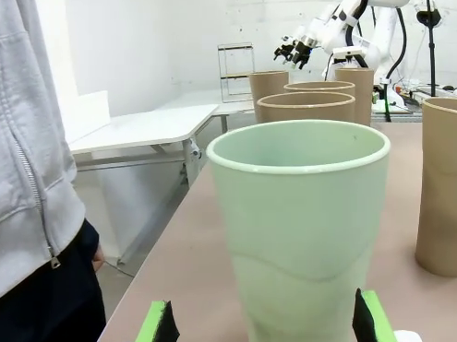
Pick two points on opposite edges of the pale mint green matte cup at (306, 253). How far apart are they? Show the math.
Real size ≈ 6.9 cm
Edge pixels: (234, 269), (375, 238)
Size in the image = √((375 − 234)² + (269 − 238)²) = 144 px
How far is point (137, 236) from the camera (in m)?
2.219
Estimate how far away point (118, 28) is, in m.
2.042
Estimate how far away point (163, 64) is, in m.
2.958
